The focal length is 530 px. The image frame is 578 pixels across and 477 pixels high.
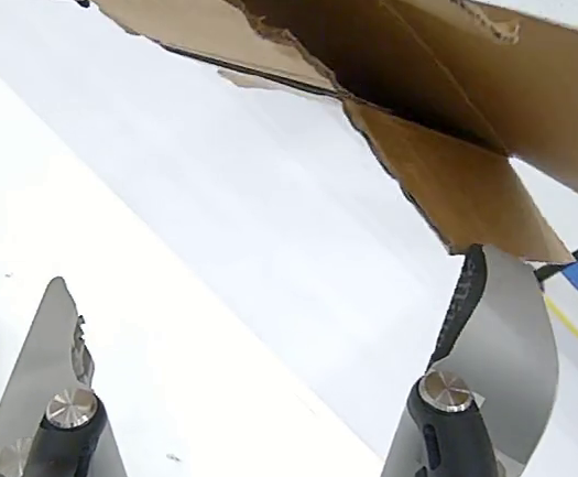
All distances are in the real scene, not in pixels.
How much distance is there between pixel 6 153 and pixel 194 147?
1.293 m

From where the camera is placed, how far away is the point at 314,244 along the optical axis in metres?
1.793

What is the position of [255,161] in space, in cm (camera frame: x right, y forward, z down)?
(-15.4, 185.9, -25.5)

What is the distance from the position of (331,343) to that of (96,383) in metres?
1.253

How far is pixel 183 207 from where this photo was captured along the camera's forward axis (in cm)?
151.7

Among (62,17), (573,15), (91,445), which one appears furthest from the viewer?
(573,15)

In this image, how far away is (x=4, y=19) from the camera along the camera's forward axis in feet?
4.948

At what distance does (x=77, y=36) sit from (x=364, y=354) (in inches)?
52.46

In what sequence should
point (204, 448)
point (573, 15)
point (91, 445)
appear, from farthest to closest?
1. point (573, 15)
2. point (204, 448)
3. point (91, 445)

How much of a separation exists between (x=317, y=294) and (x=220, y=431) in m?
1.267

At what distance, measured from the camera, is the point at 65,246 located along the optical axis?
1.356 ft

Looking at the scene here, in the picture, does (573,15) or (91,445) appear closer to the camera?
(91,445)

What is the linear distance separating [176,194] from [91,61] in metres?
0.516

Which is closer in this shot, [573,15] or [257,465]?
[257,465]

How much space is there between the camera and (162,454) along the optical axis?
363 mm

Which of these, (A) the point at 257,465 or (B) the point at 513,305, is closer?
(B) the point at 513,305

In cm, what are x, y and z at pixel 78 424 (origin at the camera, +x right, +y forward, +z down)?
(-3.6, 8.5, 3.1)

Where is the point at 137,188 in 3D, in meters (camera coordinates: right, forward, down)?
(-0.447, 1.454, -0.127)

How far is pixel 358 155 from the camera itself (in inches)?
91.96

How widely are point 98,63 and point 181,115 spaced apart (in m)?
0.290

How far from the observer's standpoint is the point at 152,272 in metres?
0.450

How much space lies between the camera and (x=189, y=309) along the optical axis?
0.453 m

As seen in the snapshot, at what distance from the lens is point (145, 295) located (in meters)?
0.434
